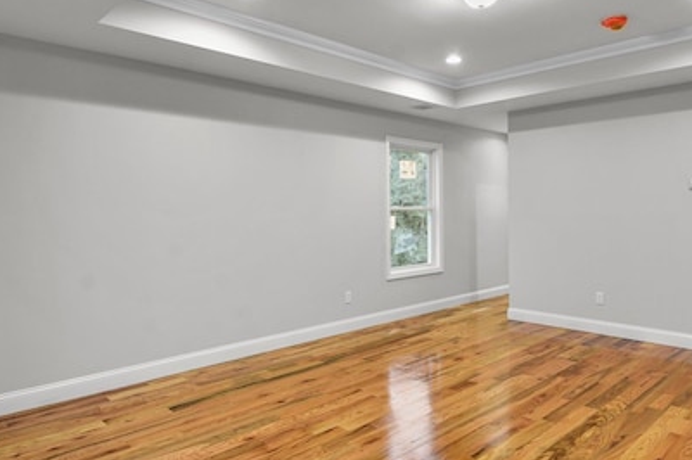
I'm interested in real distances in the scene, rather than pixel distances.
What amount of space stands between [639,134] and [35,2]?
4995mm

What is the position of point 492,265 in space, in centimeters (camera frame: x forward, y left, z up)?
(732, -212, -51)

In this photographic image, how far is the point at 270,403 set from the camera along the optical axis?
11.4 ft

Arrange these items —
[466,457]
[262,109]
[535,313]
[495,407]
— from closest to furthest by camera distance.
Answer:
[466,457] → [495,407] → [262,109] → [535,313]

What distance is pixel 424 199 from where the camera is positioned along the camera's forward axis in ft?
21.5

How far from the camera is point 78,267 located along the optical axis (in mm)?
3697

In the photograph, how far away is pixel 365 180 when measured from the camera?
565cm

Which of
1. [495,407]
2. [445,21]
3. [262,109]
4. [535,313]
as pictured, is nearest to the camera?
[495,407]

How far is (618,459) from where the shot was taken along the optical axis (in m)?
2.55

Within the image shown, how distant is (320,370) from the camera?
4.14 metres

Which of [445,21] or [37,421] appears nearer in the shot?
[37,421]

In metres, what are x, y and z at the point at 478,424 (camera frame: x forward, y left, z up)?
(3.00, -0.79, -1.15)

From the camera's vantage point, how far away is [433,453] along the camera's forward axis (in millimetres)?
2653

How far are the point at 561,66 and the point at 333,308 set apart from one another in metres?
3.25

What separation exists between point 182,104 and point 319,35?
1.25 m

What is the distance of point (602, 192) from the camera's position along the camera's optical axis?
517cm

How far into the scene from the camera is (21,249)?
136 inches

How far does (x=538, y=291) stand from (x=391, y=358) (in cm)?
223

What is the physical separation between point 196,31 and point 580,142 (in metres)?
3.92

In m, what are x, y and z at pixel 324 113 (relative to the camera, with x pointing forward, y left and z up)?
(5.28, 0.21, 1.19)

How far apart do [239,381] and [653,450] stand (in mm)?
2760

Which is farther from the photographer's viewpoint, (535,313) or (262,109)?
(535,313)
